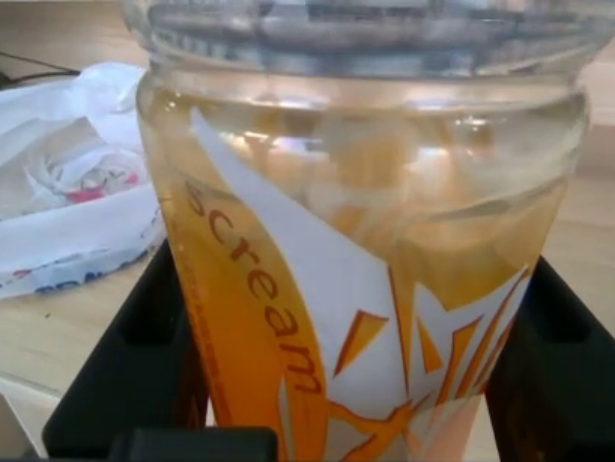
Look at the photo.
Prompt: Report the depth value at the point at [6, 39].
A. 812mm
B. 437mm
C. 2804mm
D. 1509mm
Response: A.

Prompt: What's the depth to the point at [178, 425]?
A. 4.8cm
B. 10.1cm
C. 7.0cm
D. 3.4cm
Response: C.

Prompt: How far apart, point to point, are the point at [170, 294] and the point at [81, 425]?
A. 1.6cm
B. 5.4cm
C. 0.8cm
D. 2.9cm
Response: D.

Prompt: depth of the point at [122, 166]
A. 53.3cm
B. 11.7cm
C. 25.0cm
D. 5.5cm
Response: A.

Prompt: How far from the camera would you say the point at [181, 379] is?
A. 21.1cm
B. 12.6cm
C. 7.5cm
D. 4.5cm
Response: C.

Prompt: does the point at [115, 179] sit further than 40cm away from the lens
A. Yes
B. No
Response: A.

